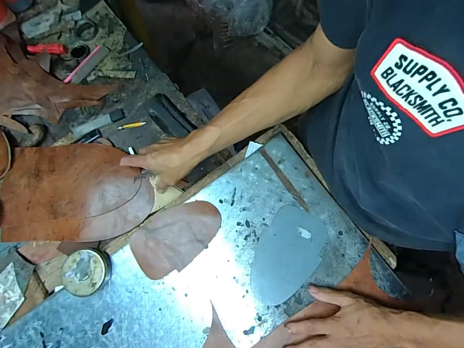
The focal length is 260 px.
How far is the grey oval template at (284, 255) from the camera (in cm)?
44.3
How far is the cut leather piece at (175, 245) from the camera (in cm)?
46.2
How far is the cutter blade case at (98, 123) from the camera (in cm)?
55.1
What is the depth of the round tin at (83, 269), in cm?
45.0
